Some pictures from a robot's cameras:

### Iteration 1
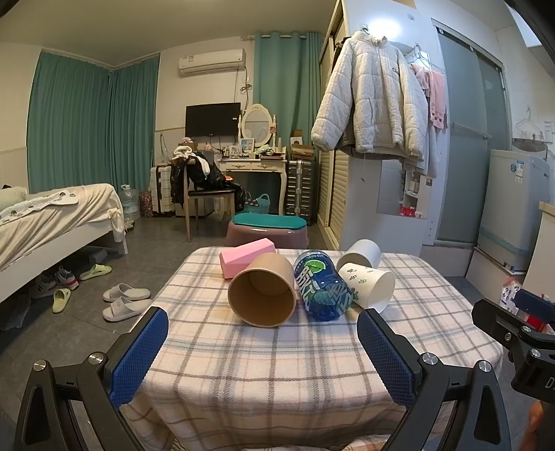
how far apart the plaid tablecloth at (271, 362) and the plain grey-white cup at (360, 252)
around 24 cm
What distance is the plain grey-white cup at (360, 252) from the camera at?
around 38 cm
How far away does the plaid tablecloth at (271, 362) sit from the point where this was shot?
around 23 cm
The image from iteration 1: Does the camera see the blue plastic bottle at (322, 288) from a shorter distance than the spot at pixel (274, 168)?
yes
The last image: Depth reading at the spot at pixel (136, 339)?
around 7 cm

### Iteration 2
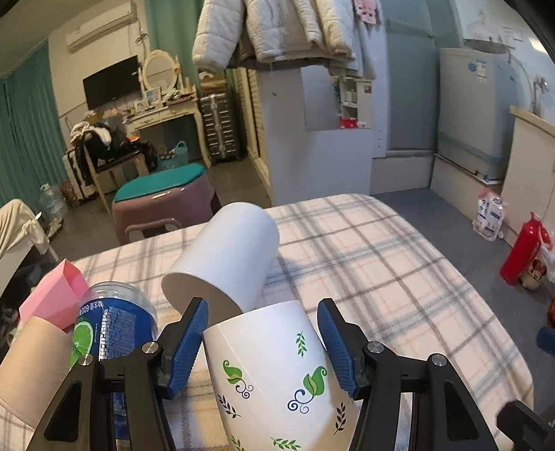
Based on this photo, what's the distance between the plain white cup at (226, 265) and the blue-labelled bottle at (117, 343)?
around 9 cm
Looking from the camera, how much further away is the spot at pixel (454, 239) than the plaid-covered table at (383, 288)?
around 79 cm

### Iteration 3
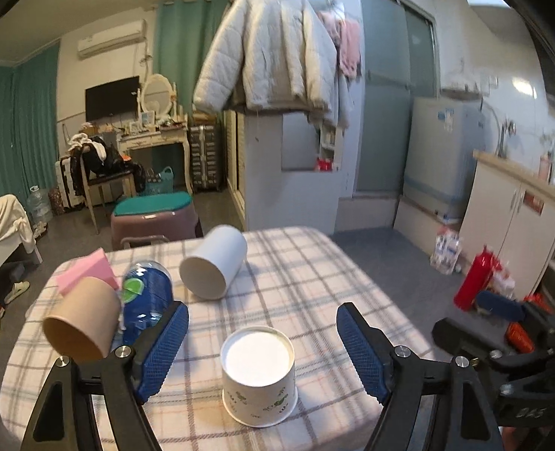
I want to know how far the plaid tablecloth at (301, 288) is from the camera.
around 33 cm
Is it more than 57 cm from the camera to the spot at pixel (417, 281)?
yes
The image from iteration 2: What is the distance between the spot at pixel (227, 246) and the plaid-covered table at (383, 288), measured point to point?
around 14 cm
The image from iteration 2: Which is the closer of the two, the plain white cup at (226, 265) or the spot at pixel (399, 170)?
the plain white cup at (226, 265)
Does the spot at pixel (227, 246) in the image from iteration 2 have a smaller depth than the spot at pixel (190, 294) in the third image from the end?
yes
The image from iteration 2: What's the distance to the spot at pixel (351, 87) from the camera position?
around 118 cm
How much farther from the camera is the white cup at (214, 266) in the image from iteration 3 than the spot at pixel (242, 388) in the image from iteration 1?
8 cm
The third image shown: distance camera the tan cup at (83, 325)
around 15 cm
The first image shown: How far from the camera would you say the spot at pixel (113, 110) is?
around 270 cm
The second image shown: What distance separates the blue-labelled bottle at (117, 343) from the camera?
around 10 cm
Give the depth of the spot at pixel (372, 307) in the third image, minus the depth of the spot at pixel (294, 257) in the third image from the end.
-22 cm
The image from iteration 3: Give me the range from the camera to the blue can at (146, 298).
around 21 cm
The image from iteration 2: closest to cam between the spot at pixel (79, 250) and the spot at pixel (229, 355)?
the spot at pixel (229, 355)
